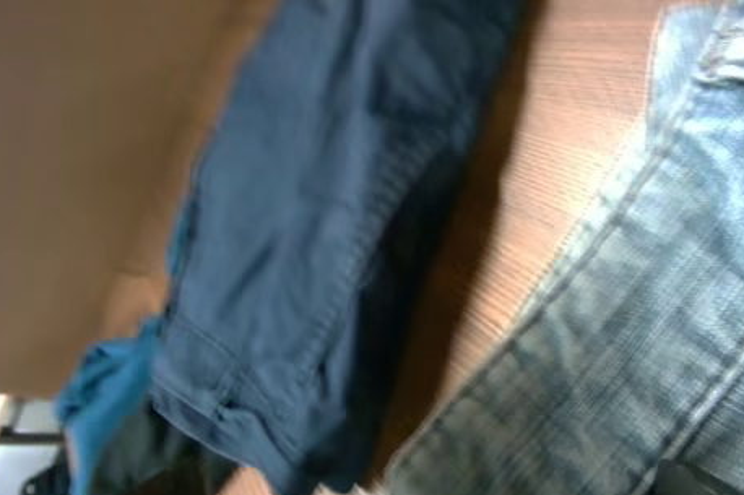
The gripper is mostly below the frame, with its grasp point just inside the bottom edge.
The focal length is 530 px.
[request] Could you work out how far sideways the hand needs to shift to line up with the denim shorts at (736, 341) (inches)? Use signs: + is right.
[reply] +3.0
[request] How far does the TCP still need to travel forward to reach the level of the denim shorts at (736, 341) (inches)?
[reply] 1.9
